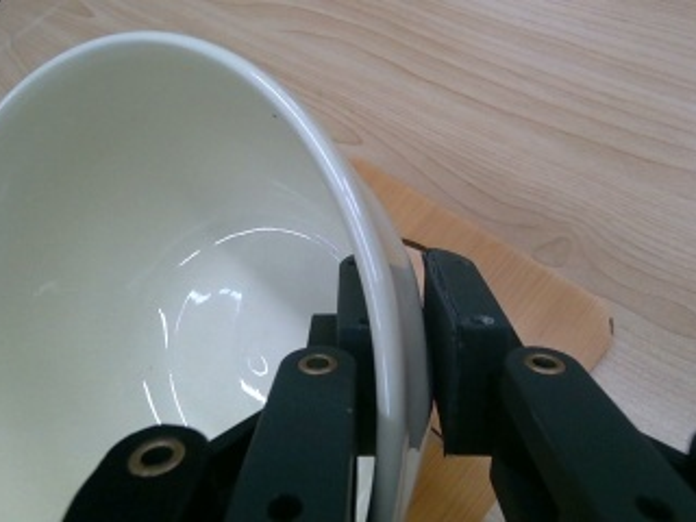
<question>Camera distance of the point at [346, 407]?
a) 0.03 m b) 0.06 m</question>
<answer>b) 0.06 m</answer>
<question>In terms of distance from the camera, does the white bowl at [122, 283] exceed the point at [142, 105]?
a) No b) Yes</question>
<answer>b) Yes</answer>
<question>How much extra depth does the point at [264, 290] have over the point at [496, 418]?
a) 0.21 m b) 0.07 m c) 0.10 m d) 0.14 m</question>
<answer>c) 0.10 m</answer>
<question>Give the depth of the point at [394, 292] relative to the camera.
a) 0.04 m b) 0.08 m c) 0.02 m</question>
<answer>b) 0.08 m</answer>
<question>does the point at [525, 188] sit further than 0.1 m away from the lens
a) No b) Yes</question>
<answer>b) Yes</answer>
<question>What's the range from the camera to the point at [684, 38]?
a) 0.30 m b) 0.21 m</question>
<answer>b) 0.21 m</answer>
